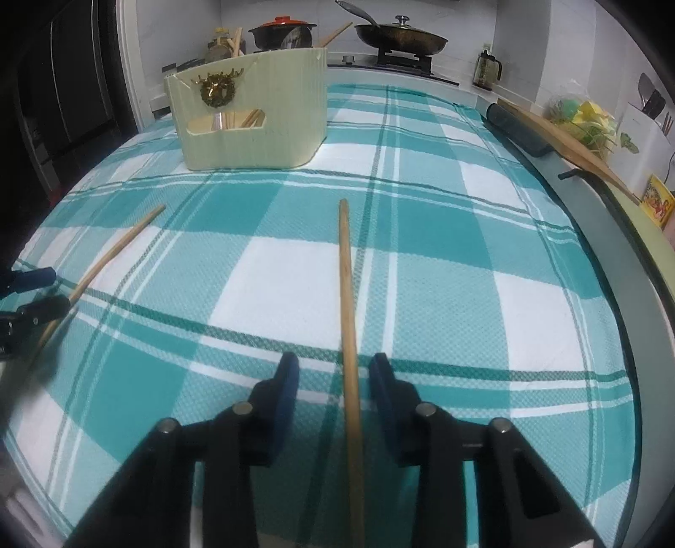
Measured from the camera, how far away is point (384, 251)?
17.0 centimetres

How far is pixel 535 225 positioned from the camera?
20.0cm

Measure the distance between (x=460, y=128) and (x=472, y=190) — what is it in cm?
24.7

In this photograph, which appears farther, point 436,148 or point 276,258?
point 436,148

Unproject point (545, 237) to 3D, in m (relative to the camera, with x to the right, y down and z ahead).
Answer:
(0.211, -0.054, 0.189)

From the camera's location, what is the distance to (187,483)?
0.053m

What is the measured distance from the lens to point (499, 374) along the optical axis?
11.8 cm

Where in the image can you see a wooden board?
[565,139]

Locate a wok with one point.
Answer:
[401, 38]

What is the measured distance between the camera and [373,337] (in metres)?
0.134

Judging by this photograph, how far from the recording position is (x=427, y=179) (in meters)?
0.230

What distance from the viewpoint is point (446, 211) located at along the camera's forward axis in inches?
7.86

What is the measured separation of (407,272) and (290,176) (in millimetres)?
147

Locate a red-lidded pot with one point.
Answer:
[280,31]

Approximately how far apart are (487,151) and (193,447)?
0.456 meters

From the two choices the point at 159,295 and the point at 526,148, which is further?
the point at 526,148

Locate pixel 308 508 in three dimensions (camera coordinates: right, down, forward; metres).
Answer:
(-0.011, 0.094, 0.083)

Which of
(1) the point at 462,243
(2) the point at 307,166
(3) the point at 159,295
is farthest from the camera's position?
(2) the point at 307,166

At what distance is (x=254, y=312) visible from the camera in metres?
0.142

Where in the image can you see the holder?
[252, 118]

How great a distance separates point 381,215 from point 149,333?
0.185 m
